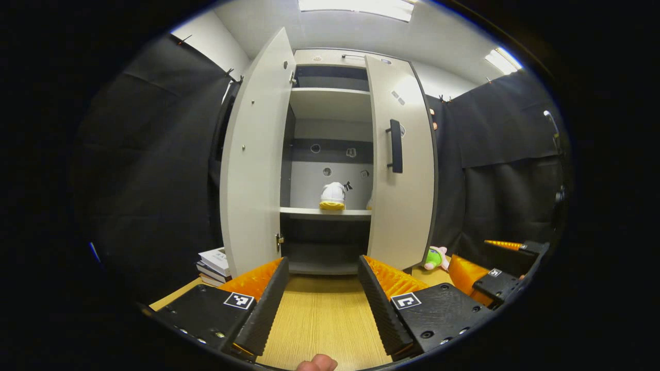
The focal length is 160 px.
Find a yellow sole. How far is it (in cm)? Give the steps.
Location: (326, 205)
Opposite edges: (319, 205), (344, 206)
Span in pixels = sqrt((344 - 319)^2 + (206 - 205)^2) = 25 px
Actual span: about 6.6 cm
Depth = focal length * actual span / span in pixels = 160 * 6.6 / 25 = 42.2 cm
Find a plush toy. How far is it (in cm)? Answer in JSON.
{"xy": [436, 259], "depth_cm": 51.3}
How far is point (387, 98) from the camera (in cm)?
36.9
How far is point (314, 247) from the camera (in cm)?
61.6
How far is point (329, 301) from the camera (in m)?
0.405
